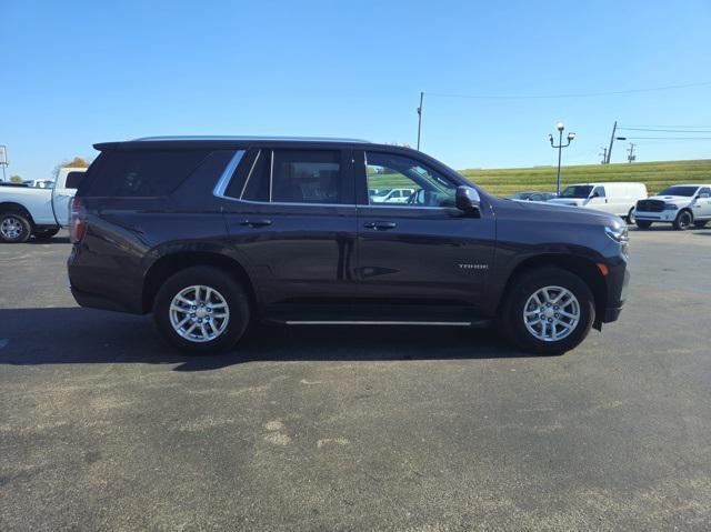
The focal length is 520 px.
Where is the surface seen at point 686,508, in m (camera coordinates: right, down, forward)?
(1.65, 1.21, 2.61)

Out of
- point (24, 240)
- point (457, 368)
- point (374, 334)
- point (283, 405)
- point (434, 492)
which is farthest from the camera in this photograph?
point (24, 240)

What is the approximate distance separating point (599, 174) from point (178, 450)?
65.8 m

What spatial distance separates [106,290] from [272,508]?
3.08m

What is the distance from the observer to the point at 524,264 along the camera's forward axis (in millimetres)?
4961

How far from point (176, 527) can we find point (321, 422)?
1249mm

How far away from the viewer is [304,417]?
3600mm

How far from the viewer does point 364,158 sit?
16.0ft

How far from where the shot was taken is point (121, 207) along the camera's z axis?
186 inches

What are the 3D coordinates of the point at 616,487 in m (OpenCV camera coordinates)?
(1.40, 1.19, 2.80)

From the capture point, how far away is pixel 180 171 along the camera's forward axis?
188 inches

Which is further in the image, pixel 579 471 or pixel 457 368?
pixel 457 368

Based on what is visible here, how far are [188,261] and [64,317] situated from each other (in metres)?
2.57

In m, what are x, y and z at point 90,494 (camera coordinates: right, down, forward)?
(-1.36, 1.17, 2.67)

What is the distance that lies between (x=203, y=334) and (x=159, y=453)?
5.89 ft

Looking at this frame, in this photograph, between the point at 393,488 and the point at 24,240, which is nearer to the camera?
the point at 393,488

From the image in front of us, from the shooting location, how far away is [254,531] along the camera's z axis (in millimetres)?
2410

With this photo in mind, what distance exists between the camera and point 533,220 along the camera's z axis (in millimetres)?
4812

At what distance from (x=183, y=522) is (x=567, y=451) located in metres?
2.21

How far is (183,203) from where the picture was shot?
4.72m

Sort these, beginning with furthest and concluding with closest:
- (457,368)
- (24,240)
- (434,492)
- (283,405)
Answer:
1. (24,240)
2. (457,368)
3. (283,405)
4. (434,492)

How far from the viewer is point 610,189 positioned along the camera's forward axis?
993 inches

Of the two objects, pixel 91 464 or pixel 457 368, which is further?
pixel 457 368
